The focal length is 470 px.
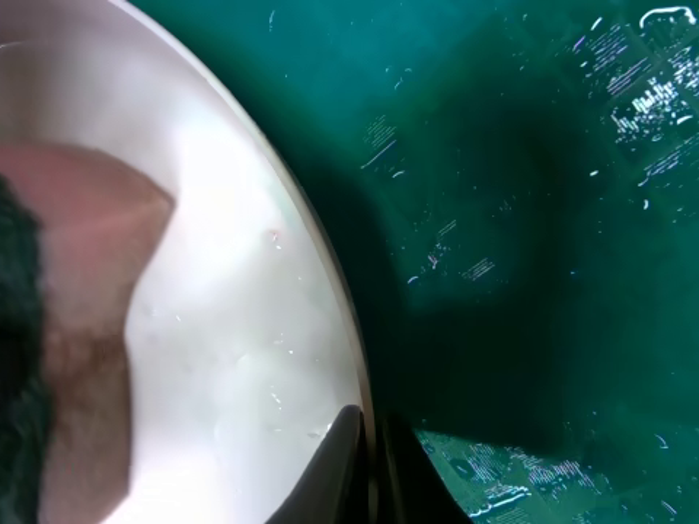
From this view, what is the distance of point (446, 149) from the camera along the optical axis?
0.090 m

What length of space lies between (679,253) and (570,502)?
0.055 metres

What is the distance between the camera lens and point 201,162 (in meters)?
0.106

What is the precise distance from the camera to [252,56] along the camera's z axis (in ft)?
0.326

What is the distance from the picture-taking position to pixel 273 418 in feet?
0.364

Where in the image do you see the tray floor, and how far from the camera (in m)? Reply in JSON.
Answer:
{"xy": [607, 219], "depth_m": 0.083}

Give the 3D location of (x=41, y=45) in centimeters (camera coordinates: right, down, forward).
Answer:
(-7.3, -5.2, 11.5)

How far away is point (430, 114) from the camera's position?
9.0cm

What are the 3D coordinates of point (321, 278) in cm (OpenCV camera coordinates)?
(-0.6, 0.4, 10.0)

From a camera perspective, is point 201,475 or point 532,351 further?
point 201,475

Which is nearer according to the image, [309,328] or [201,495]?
[309,328]

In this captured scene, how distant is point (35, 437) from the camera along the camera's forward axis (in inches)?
4.25

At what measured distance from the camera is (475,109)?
8.7cm

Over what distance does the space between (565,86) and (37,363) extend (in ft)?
0.407

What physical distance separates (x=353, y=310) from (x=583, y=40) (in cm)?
6.7

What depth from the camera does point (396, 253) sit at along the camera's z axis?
0.097 meters

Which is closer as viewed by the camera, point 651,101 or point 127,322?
point 651,101

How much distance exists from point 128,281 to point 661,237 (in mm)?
115
